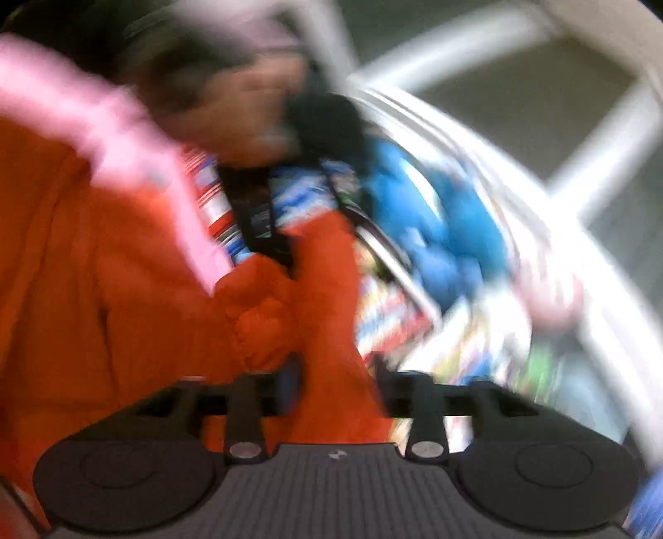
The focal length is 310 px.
- the spot at (378, 160) depth: 20 inches.
- the spot at (414, 108) depth: 30 inches.
- the spot at (445, 337) depth: 18 inches.
- the spot at (446, 361) depth: 17 inches.
- the spot at (434, 176) depth: 21 inches.
- the spot at (524, 302) depth: 18 inches.
- depth to the spot at (433, 410): 3 inches.
- est. distance the spot at (524, 302) to the spot at (378, 160): 14 inches.
